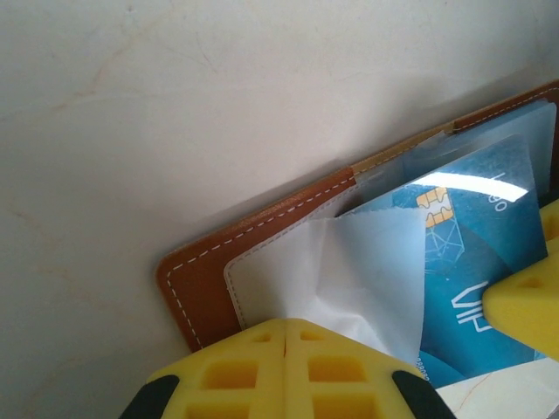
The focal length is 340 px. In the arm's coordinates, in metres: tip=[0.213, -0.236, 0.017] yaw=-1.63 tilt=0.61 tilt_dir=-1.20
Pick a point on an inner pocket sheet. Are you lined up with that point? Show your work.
Inner pocket sheet: pixel (349, 262)
Spot straight below the gripper: (275, 328)
Error right in the image ≈ 0.020 m
Error up in the image ≈ 0.018 m
Image right, in the arm's axes = (cos(yaw), sin(yaw)) = (cos(-1.63), sin(-1.63)) = (-0.059, -0.998)
Image up, in the arm's axes = (-sin(yaw), cos(yaw)) = (0.998, -0.059)
Move = error right * image right + error up * image up = 0.020 * (-0.059, -0.998) + 0.018 * (0.998, -0.059) = (0.017, -0.021) m
Goal = tip + move = (0.213, -0.236) + (0.017, -0.021) = (0.230, -0.257) m
Distance to move = sqrt(0.017^2 + (-0.021)^2) = 0.027 m
Lined up (within 0.02 m)? 0.027 >= 0.02, so no
